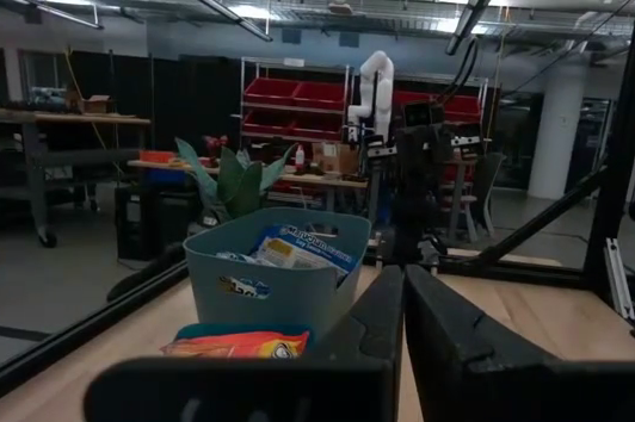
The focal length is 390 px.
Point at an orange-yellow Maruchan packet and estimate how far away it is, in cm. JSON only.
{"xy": [247, 345], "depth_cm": 32.2}
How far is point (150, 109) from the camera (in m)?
3.624
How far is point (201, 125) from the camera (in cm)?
361.9
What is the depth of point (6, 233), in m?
2.964
